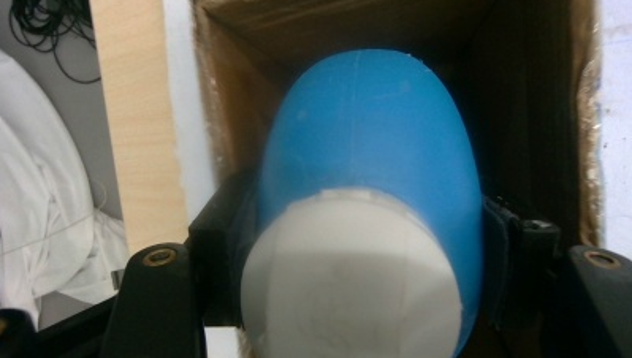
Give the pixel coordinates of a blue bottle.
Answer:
[374, 173]

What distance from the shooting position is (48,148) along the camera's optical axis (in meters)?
1.13

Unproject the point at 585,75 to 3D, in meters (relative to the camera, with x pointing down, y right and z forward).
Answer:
(-0.025, 0.064, 0.080)

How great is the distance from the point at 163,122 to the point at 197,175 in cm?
5.8

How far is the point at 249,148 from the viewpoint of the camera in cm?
10.9

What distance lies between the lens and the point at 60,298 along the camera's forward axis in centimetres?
120.4

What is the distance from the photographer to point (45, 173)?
1.12 meters

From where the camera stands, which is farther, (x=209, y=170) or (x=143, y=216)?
(x=143, y=216)

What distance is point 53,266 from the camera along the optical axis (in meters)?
1.15

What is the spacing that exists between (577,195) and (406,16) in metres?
0.08

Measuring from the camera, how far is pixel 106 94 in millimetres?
328

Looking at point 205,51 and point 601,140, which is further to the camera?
point 601,140

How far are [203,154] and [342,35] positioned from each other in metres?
0.20

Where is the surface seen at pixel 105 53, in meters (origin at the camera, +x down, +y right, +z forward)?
(-0.118, -0.198, 0.325)

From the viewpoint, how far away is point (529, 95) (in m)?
0.11

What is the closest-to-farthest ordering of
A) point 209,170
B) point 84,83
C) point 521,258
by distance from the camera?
1. point 521,258
2. point 209,170
3. point 84,83

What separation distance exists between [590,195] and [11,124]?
1485 millimetres

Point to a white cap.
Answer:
(350,282)

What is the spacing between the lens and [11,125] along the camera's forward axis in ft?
3.67
